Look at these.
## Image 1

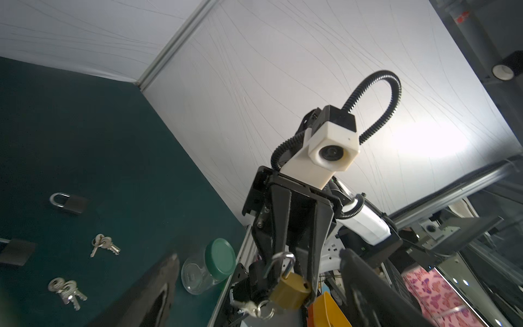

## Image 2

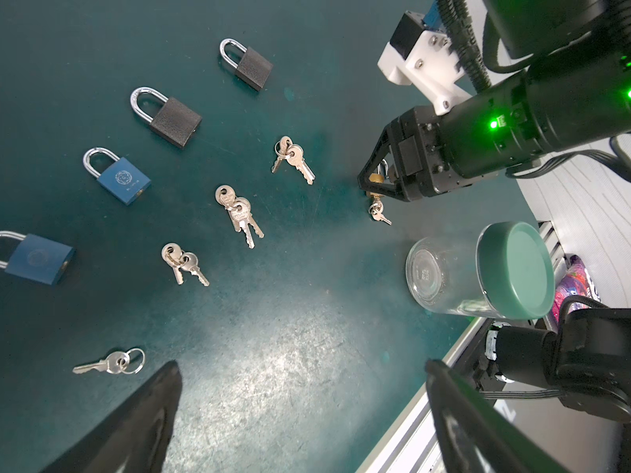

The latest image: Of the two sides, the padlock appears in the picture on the left.
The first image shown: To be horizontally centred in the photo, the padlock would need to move right.
